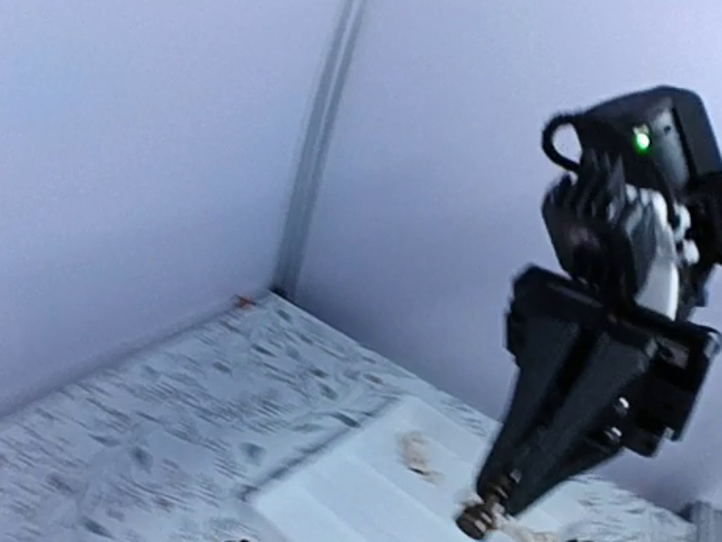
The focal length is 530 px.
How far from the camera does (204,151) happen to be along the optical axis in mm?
619

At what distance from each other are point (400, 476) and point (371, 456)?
0.039m

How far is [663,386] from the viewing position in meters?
0.197

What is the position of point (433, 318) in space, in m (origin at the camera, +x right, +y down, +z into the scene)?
(0.103, 0.068, 0.758)

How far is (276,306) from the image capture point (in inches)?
31.68

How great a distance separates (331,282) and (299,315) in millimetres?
84

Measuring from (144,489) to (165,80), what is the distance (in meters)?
0.412

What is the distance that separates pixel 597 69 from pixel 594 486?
521 millimetres

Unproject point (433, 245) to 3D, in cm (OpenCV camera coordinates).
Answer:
(9.9, -3.6, 73.4)

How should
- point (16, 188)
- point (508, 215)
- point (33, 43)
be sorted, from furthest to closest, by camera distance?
1. point (508, 215)
2. point (16, 188)
3. point (33, 43)

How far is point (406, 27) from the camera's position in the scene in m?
0.684

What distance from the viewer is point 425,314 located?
0.765 meters

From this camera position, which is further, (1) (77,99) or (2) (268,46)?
(2) (268,46)

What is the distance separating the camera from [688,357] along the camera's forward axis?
0.618ft

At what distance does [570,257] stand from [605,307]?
0.155ft

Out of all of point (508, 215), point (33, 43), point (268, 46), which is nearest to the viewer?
point (33, 43)

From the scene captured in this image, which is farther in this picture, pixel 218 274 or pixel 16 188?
pixel 218 274

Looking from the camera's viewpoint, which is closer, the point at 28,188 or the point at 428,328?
the point at 28,188

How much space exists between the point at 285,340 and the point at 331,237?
0.188 metres

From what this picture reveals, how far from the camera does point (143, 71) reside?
0.493 metres

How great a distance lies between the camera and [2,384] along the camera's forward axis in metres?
0.485

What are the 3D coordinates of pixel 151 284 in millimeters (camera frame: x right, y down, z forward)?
(-263, 14, 636)

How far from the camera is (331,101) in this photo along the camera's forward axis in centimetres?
75.4
